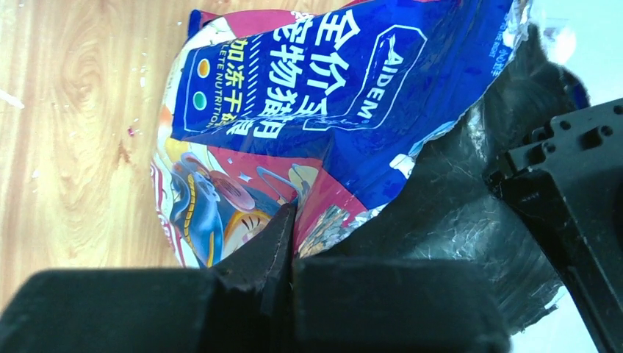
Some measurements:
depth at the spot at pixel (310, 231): 0.104 m
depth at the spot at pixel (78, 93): 0.286 m
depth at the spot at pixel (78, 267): 0.318 m
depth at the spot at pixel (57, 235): 0.299 m
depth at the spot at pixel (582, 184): 0.105 m
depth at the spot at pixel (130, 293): 0.033 m
